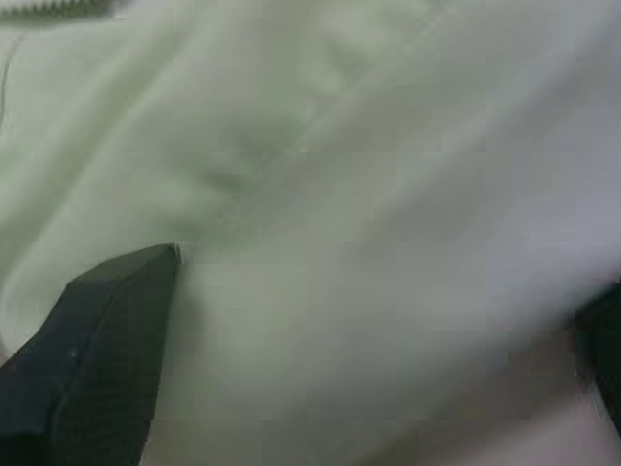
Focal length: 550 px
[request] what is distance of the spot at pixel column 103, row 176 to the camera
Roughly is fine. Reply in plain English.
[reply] Somewhere near 10 cm.
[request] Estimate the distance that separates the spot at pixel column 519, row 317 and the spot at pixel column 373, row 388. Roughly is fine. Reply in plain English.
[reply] That's roughly 2 cm.
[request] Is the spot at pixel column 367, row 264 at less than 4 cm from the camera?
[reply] no
